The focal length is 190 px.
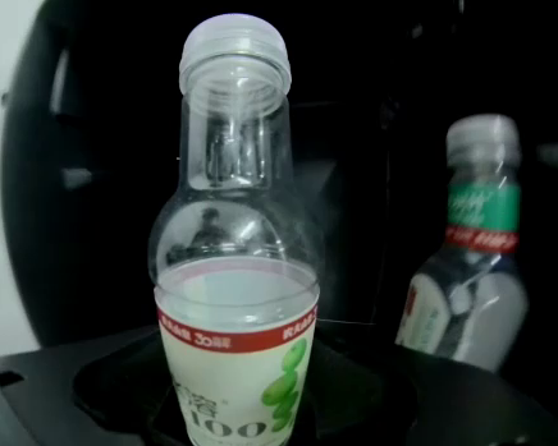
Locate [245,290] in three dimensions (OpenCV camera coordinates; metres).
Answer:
(-0.010, 0.021, 0.055)

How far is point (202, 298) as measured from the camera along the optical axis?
2.09 inches

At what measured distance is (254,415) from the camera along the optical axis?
55 millimetres

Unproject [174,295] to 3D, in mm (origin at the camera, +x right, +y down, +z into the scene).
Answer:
(-33, 23, 53)

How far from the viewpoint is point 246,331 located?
0.051 m

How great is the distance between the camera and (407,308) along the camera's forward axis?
106mm

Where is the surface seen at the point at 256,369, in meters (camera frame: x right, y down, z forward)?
(-0.006, 0.049, 0.054)

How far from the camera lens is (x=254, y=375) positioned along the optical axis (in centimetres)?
5.4

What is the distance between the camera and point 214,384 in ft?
0.170

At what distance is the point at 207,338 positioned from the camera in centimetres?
4.9

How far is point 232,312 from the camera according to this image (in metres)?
0.053

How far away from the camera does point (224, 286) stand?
2.15 inches

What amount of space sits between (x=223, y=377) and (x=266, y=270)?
0.134 ft

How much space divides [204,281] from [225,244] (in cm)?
1.4
